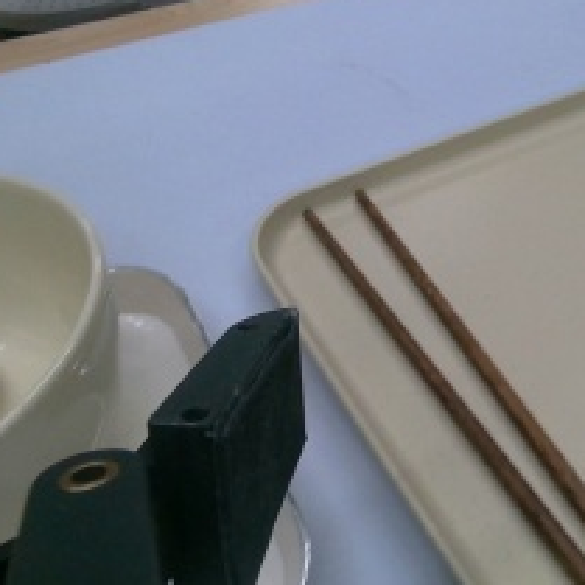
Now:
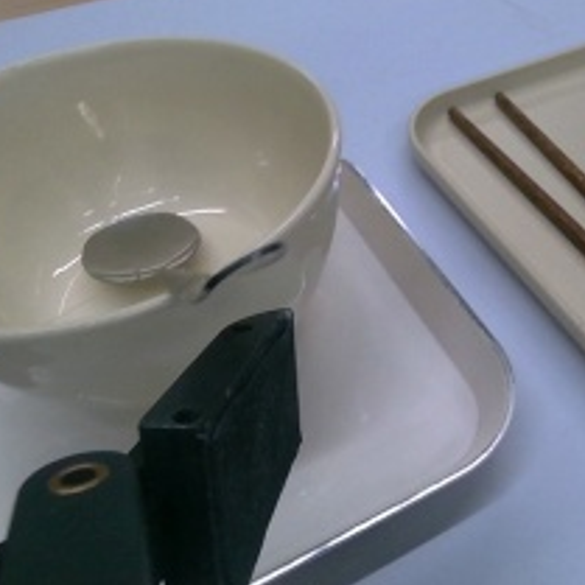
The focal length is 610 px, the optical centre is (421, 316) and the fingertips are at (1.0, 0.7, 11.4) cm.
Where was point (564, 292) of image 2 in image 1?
[397, 428]
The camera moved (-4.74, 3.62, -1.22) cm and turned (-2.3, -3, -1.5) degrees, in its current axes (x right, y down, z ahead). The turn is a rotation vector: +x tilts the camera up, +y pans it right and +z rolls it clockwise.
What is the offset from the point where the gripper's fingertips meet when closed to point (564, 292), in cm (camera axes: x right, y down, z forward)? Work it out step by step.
Same point in image 1: (397, 428)
Lens distortion: small
Without the rotation = (397, 428) rotated by (2.3, 3, 1.5) degrees = (426, 403)
Disparity in x = 426 − 564 = -138 px
Pixels from centre = 426 − 421 = 5 px
Depth = (focal length × move right − pixels from centre × move ahead) ÷ disparity = (610 × (-4.74) − 5 × (-1.22)) ÷ (-138) = (-2891.4 − (-6.1)) ÷ (-138) = -2885.3 ÷ (-138) = 20.9 cm
Right of the camera = (x − centre x) × depth ÷ focal length = (564 − 421) × 20.9 ÷ 610 = 4.9 cm
Down from the camera = (y − centre y) × depth ÷ focal length = (292 − 316) × 20.9 ÷ 610 = -0.8 cm
Offset = (right, down, depth) − fingertips = (4.9, -0.8, 20.9) − (1.0, 0.7, 11.4) = (3.9, -1.5, 9.5) cm
Would the fingertips close on that exact spot? no
